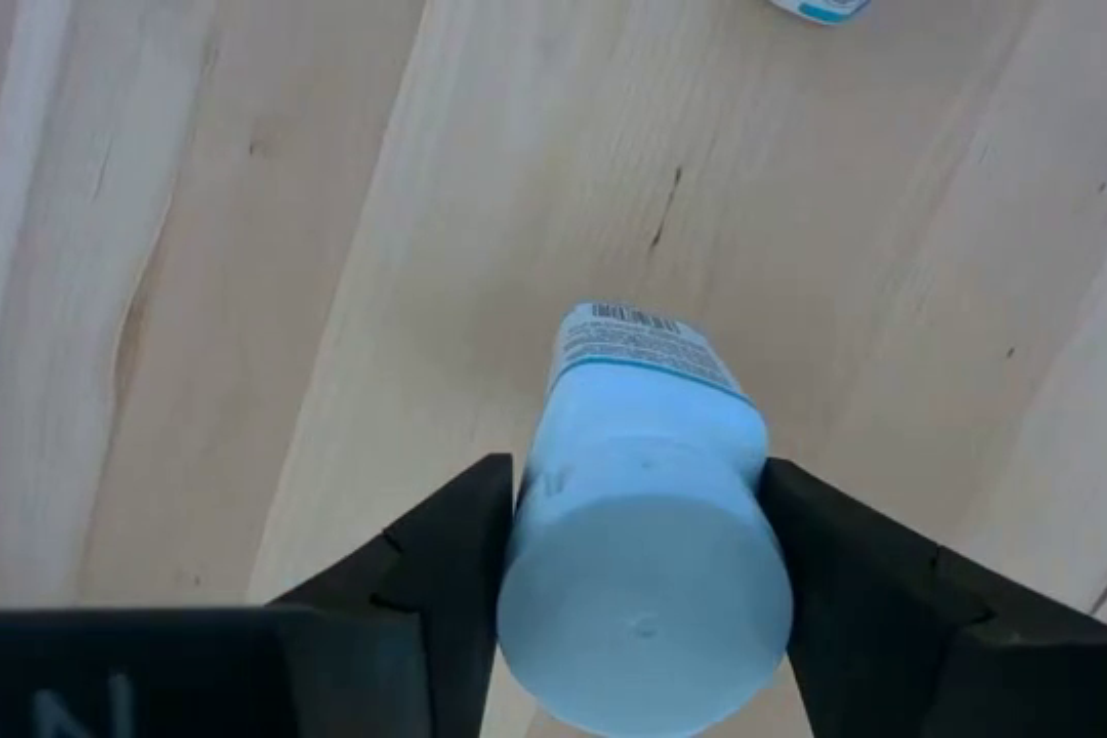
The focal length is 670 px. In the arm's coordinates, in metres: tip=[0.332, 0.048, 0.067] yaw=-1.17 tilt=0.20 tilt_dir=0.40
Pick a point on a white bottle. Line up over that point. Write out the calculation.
White bottle: at (642, 527)
Where the gripper would land: (643, 491)
Error right in the picture ≈ -0.002 m
Error up in the picture ≈ 0.004 m
Picture right, in the arm's axes = (cos(yaw), sin(yaw)) = (cos(-1.17), sin(-1.17)) = (0.390, -0.921)
Picture up, in the arm's axes = (-sin(yaw), cos(yaw)) = (0.921, 0.390)
Move = error right × picture right + error up × picture up = -0.002 × (0.390, -0.921) + 0.004 × (0.921, 0.390) = (0.003, 0.003) m
Target = tip + move = (0.332, 0.048) + (0.003, 0.003) = (0.335, 0.051) m
Length of the move = √(0.003² + 0.003²) = 0.004 m
Lined up before the move (within 0.02 m)? 0.004 < 0.02, so yes
